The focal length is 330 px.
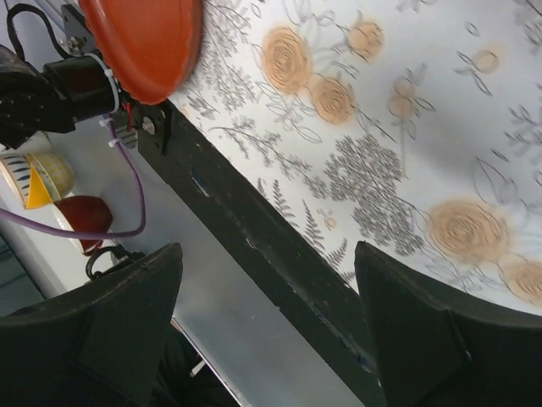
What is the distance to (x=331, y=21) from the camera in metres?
0.177

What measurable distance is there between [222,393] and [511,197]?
1.008 meters

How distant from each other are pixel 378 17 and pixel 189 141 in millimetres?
225

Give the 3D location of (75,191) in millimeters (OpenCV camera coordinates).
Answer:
(-469, -39, 792)

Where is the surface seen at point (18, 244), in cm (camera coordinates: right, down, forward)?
(-155.0, 22.8, 201.5)

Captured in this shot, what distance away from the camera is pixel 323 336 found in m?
0.334

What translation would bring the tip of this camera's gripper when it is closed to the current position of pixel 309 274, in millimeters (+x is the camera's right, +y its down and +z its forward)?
(36, 41, 152)

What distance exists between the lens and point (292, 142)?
23.9cm

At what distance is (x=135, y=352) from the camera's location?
98mm

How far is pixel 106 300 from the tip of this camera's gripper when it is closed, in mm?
77

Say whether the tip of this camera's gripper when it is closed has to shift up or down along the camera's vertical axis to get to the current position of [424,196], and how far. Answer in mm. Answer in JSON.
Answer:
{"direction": "up", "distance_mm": 25}

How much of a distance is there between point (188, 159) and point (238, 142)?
96 millimetres

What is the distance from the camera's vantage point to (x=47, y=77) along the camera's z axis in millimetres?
328

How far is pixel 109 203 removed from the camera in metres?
0.646

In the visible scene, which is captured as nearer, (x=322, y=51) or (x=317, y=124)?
(x=322, y=51)

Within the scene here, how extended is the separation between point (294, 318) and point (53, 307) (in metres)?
0.306

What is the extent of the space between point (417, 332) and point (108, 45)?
1.215ft

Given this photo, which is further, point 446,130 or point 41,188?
point 41,188

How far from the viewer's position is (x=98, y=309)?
3.08 inches

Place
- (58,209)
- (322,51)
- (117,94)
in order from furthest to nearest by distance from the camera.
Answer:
(58,209) > (117,94) > (322,51)

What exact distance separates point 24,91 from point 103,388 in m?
0.309

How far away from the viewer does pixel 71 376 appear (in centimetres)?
6.8

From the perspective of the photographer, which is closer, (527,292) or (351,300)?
(527,292)

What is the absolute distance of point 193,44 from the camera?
24.2 centimetres

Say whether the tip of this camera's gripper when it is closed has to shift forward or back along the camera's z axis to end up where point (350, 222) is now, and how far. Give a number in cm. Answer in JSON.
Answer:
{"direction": "forward", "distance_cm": 8.8}

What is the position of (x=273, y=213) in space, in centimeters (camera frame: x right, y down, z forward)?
(0.2, 0.5, 29.6)

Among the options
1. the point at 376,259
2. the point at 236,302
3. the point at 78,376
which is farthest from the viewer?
the point at 236,302
